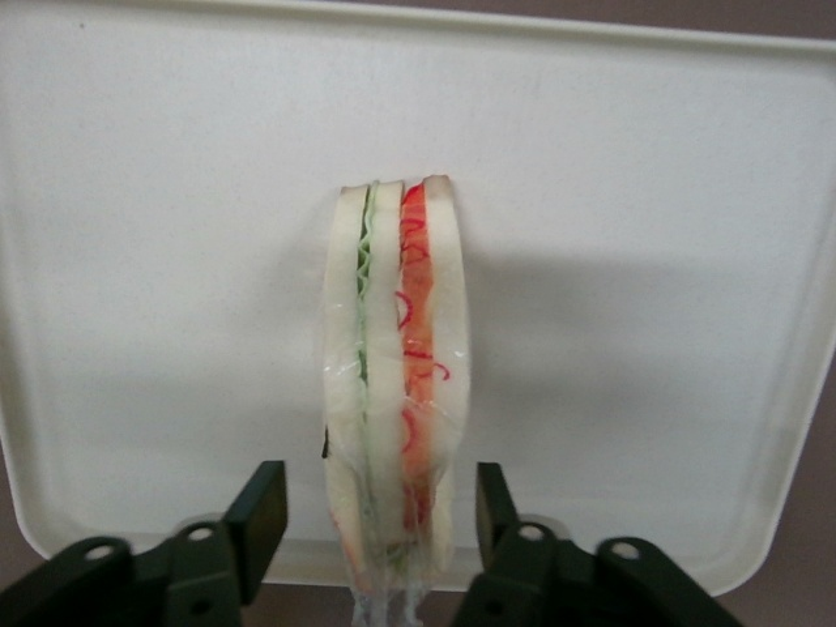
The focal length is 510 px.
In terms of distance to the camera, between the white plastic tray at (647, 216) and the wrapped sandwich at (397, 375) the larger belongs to the white plastic tray.
